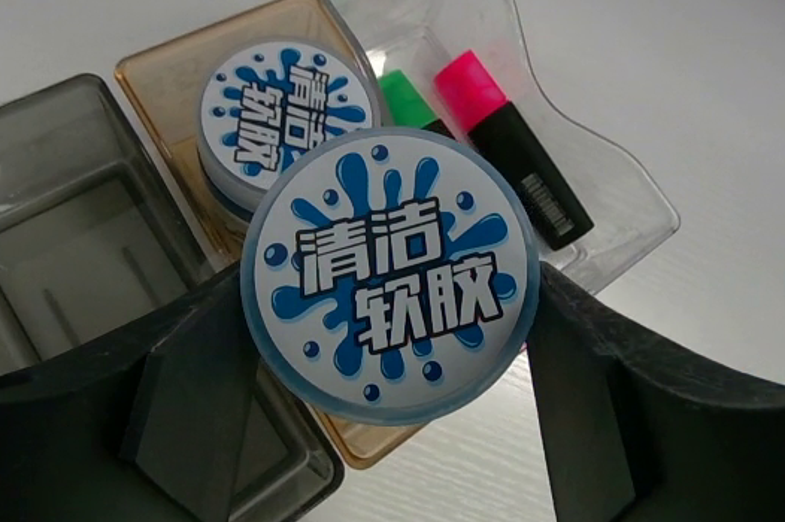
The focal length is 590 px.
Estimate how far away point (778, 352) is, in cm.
30.7
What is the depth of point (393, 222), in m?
0.12
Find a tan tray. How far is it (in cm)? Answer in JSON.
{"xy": [158, 81], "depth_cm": 20.1}
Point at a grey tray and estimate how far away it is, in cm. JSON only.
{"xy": [26, 157], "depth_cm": 20.3}
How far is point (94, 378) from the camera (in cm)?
7.5
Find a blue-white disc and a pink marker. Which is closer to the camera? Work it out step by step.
Blue-white disc: pixel (384, 245), depth: about 12.3 cm
Pink marker: pixel (511, 140), depth: about 27.9 cm
Comparison: 12.3 < 27.9
Answer: blue-white disc
